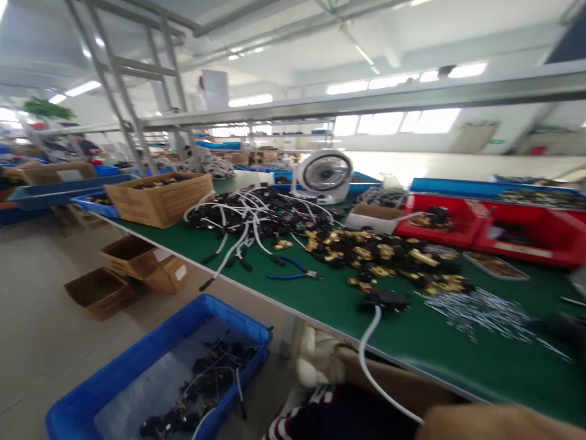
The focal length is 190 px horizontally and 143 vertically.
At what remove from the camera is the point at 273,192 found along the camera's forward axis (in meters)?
0.704

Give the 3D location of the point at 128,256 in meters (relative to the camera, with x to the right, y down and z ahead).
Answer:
(-0.878, 0.261, 0.876)

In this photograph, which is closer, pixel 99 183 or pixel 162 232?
pixel 162 232

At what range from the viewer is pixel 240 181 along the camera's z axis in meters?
1.523

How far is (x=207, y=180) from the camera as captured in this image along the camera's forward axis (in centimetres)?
77.1

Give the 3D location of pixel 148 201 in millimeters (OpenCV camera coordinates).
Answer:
(-458, -79, 543)

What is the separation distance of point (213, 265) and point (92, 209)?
0.680 m

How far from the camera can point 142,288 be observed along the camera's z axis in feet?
3.101

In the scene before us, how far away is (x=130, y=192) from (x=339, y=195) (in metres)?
0.813

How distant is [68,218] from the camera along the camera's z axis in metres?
1.516

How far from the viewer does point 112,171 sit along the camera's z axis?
1.430 m

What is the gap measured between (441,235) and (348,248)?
0.265 m

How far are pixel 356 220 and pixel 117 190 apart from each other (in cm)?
77.9

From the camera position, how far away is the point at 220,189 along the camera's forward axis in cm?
141.0

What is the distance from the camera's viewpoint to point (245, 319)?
772 mm

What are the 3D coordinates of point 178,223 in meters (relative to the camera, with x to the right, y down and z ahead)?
(-0.406, 0.015, 0.623)

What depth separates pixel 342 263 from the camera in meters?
0.481

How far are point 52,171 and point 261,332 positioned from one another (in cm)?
162.2

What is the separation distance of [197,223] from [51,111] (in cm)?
236.8
